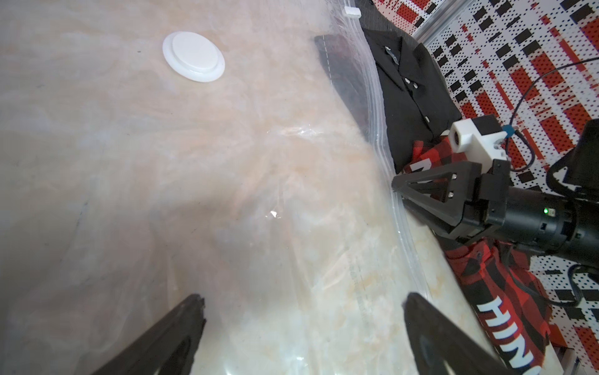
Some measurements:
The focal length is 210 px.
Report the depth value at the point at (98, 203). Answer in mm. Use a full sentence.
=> The point at (98, 203) appears at a camera distance of 141 millimetres.
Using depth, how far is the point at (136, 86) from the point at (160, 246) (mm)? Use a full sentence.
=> From the point at (136, 86) to the point at (160, 246) it is 130 millimetres.
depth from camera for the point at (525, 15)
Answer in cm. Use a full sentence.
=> In camera coordinates, the point at (525, 15) has a depth of 43.8 centimetres.
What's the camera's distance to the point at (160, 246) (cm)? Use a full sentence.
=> The depth of the point at (160, 246) is 14.9 centimetres.
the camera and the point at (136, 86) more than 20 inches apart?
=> nope
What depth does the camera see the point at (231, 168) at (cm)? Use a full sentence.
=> The distance from the camera to the point at (231, 168) is 19.5 centimetres.
